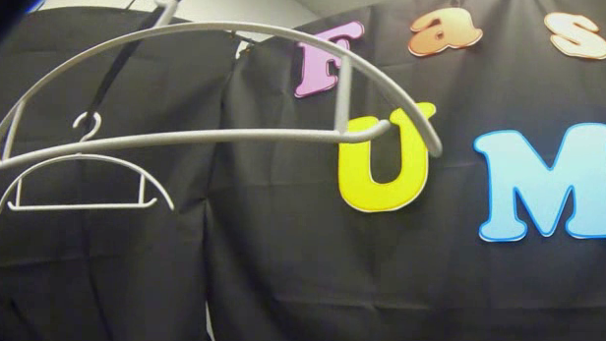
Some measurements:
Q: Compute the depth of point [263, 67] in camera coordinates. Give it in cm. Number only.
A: 121.6
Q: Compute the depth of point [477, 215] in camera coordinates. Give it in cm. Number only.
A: 55.8
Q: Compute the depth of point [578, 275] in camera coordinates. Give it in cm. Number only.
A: 37.7
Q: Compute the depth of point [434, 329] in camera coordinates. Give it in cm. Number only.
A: 52.6
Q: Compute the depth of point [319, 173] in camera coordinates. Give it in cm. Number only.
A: 85.4
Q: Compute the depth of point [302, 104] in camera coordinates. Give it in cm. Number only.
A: 101.4
